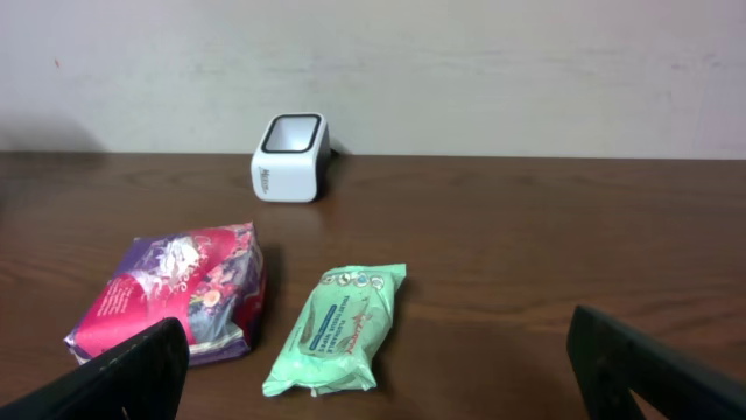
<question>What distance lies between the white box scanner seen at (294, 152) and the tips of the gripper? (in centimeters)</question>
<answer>about 40.9cm</answer>
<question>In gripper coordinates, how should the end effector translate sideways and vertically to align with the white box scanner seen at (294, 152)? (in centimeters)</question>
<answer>9.8cm to the left and 6.3cm down</answer>
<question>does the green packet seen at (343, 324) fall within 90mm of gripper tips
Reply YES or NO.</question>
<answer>NO</answer>
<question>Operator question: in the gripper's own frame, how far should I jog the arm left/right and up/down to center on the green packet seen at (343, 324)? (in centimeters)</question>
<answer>2.0cm to the left and 12.4cm down</answer>
